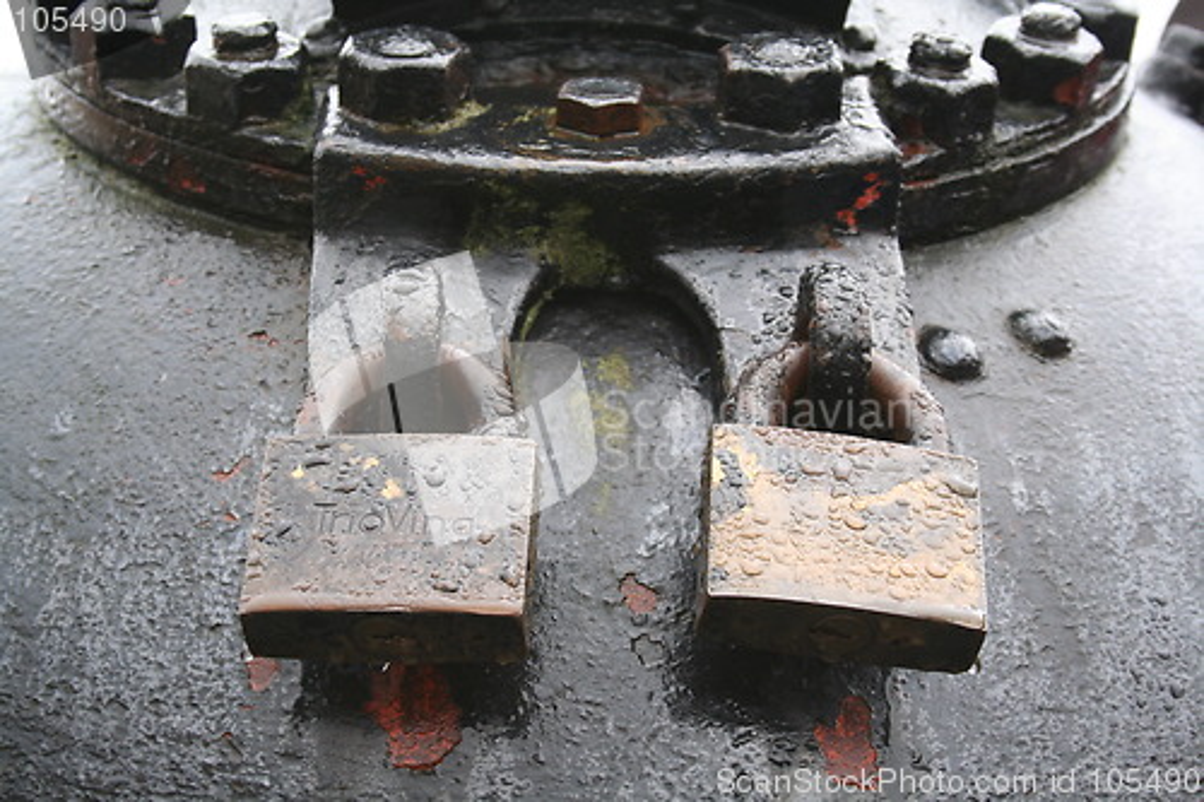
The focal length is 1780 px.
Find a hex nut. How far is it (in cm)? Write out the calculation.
Location: (403, 75)
Edge pixels: (340, 75), (468, 73)
Span in pixels = sqrt((468 - 340)^2 + (75 - 73)^2) = 128 px
Real span: about 2.8 cm
Distance = focal length * real span / span in pixels = 1780 * 2.8 / 128 = 38.9 cm
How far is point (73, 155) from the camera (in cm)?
46.9
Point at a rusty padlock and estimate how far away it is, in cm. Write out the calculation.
Location: (844, 506)
Edge pixels: (810, 270), (872, 661)
Span in pixels = sqrt((872 - 810)^2 + (661 - 270)^2) = 396 px
Real span: about 7.2 cm
Distance = focal length * real span / span in pixels = 1780 * 7.2 / 396 = 32.4 cm
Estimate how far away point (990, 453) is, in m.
0.391
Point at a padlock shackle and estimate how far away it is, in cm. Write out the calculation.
Location: (882, 391)
Edge pixels: (740, 384), (942, 413)
Span in pixels = sqrt((942 - 740)^2 + (413 - 384)^2) = 204 px
Real span: about 4.0 cm
Distance = focal length * real span / span in pixels = 1780 * 4.0 / 204 = 34.9 cm
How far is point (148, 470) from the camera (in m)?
0.380
